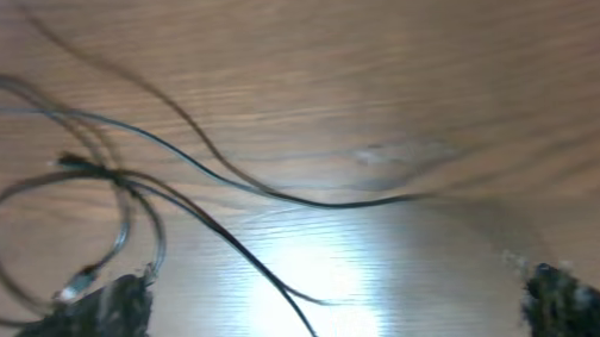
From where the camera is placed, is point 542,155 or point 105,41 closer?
point 542,155

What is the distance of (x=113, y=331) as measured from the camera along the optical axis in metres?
0.09

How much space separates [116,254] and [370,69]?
30.2 cm

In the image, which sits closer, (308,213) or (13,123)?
(308,213)

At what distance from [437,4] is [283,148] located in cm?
16.9

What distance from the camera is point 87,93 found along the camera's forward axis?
0.37 meters

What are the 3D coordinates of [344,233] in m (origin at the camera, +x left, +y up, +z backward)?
(-0.040, -0.058, -0.340)

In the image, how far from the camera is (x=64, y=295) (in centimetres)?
41.6

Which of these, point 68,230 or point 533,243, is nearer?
point 533,243

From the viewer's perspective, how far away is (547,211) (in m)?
0.30

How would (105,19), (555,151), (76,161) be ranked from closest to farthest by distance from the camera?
(555,151) → (105,19) → (76,161)

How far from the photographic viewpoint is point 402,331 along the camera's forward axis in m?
0.35

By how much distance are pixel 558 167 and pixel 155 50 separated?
1.157 feet

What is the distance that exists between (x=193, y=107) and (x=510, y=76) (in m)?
0.27

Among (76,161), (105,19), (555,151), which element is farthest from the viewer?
(76,161)

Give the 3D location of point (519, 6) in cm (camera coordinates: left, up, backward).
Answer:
(-16.7, 12.3, -28.0)

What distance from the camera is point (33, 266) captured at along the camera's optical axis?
1.368 feet

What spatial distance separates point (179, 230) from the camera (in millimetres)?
374

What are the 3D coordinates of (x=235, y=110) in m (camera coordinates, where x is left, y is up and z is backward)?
(0.055, 0.051, -0.341)

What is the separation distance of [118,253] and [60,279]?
0.255 ft

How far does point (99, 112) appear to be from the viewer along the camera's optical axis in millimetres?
369

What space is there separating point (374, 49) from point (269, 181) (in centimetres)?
14.3

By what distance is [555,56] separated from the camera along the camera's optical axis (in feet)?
0.92
